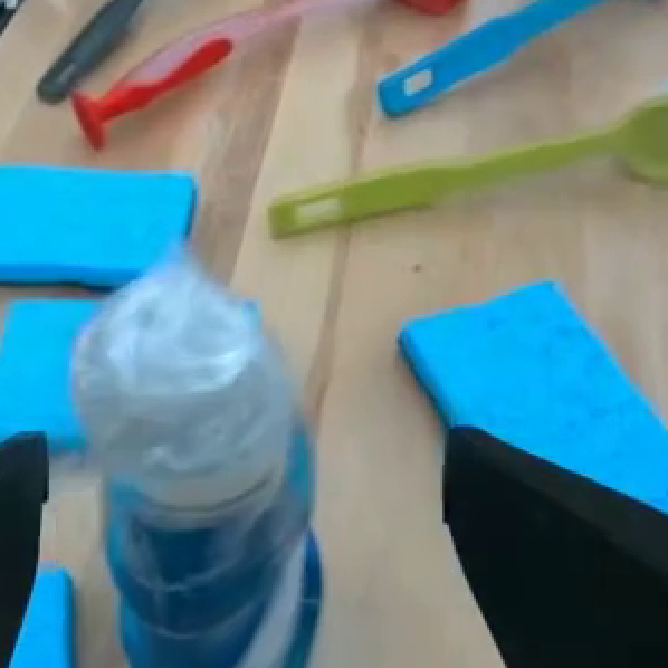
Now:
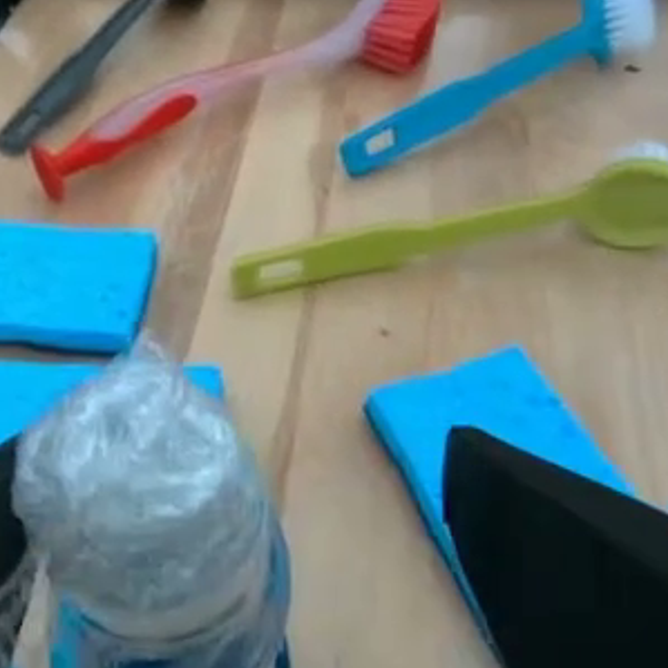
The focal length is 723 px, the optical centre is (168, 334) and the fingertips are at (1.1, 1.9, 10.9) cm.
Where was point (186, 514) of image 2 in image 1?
[215, 389]
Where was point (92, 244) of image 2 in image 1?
[133, 187]
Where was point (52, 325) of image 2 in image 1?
[97, 264]
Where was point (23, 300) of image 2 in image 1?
[69, 241]
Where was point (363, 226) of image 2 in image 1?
[399, 165]
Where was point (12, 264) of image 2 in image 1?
[57, 207]
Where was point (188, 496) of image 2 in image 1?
[217, 374]
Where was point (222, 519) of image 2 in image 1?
[249, 396]
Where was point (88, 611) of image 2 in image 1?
[134, 482]
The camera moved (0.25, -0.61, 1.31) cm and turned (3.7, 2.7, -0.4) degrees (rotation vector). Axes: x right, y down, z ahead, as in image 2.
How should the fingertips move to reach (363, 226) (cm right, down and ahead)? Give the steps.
Match in image 1: (399, 165)
Lens distortion: small
With the camera's turn undone = (399, 165) rotated by (-3.7, -2.7, 0.4) degrees = (360, 217)
Parallax in y = 217 − 226 = -9 px, too small to triangulate
Estimated depth ≈ 31.1 cm
Right of the camera = (x − centre x) × depth ÷ focal length = (363 − 168) × 31.1 ÷ 723 = 8.4 cm
Down from the camera = (y − centre y) × depth ÷ focal length = (226 − 334) × 31.1 ÷ 723 = -4.6 cm
From the fingertips = (right, down, depth) − fingertips = (8.4, -4.6, 31.1) − (1.1, 1.9, 10.9) = (7.3, -6.5, 20.2) cm
Between the fingers? no
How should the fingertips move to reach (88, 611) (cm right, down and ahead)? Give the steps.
Match in image 1: (134, 482)
Lens distortion: small
With the camera's turn undone = (134, 482) rotated by (-3.7, -2.7, 0.4) degrees = (98, 532)
Parallax in y = 532 − 611 = -79 px
Pixels from centre = 532 − 334 = 198 px
Depth = (focal length × move down − pixels from centre × move ahead) ÷ parallax = (723 × (-0.61) − 198 × 1.31) ÷ (-79) = (-441.03 − 259.38) ÷ (-79) = -700.41 ÷ (-79) = 8.9 cm
Right of the camera = (x − centre x) × depth ÷ focal length = (88 − 168) × 8.9 ÷ 723 = -1.0 cm
Down from the camera = (y − centre y) × depth ÷ focal length = (611 − 334) × 8.9 ÷ 723 = 3.4 cm
From the fingertips = (right, down, depth) − fingertips = (-1.0, 3.4, 8.9) − (1.1, 1.9, 10.9) = (-2.1, 1.5, -2.0) cm
Between the fingers? maybe
